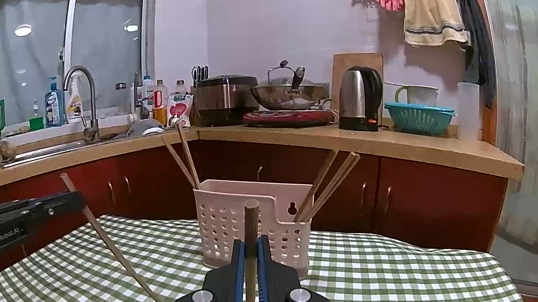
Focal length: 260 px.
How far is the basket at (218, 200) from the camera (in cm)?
41.7
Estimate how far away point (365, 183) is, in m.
0.647
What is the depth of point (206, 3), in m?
1.549
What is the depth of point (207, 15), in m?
1.586
